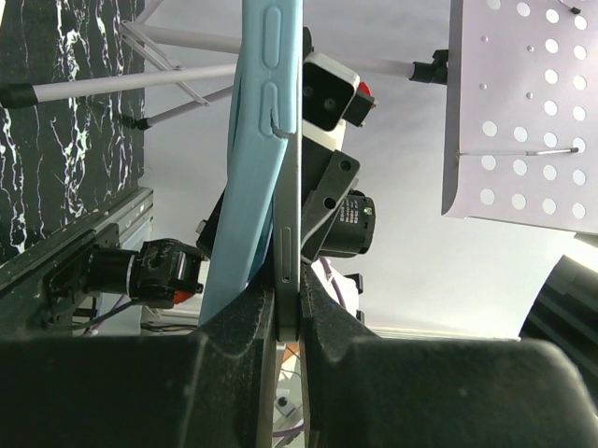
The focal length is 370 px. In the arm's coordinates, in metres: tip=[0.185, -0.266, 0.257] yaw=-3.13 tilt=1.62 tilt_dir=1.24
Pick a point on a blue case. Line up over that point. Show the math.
Blue case: at (254, 140)
Going straight down, the gripper lands: left of the picture
Error right in the picture ≈ 0.063 m
Error up in the picture ≈ -0.020 m
Picture right, in the arm's axes = (cos(yaw), sin(yaw)) = (cos(-3.13), sin(-3.13)) = (-1.000, -0.012)
Picture up, in the arm's axes = (-sin(yaw), cos(yaw)) = (0.012, -1.000)
Move = error right * picture right + error up * picture up = 0.063 * (-1.000, -0.012) + (-0.020) * (0.012, -1.000) = (-0.063, 0.019) m
Target = tip + move = (0.185, -0.266) + (-0.063, 0.019) = (0.122, -0.247) m
Length of the move = sqrt((-0.063)^2 + 0.019^2) = 0.066 m
Lined up before the move (within 0.02 m)? 0.066 >= 0.02, so no
